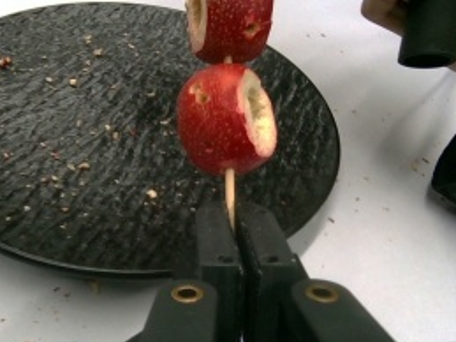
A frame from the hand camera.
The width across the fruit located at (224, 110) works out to 25 mm.
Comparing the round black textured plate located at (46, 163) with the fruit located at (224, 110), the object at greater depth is the round black textured plate.
